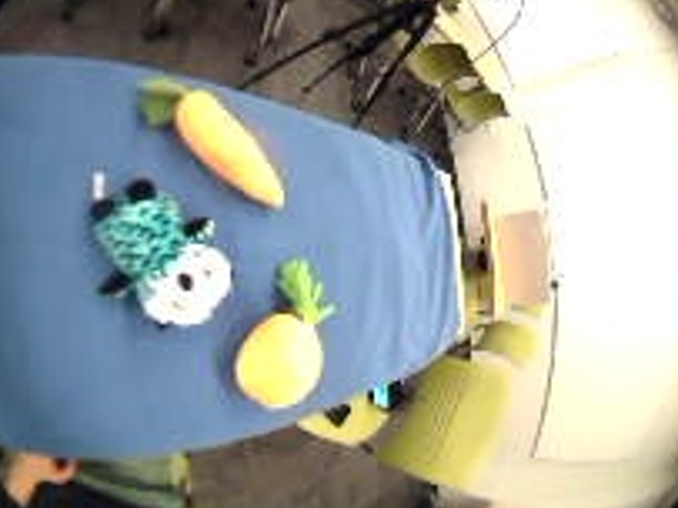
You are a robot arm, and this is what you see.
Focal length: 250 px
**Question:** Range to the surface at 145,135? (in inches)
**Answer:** 8.2 in from the camera.

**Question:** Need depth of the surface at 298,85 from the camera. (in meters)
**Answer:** Roughly 1.339 m.

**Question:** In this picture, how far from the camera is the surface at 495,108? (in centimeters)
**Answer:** The depth is 171.6 cm.

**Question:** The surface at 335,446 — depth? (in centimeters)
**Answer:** The depth is 130.9 cm.

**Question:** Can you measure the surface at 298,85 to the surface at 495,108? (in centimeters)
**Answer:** Best guess: 159.6 cm.

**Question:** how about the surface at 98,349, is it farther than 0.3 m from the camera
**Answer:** no

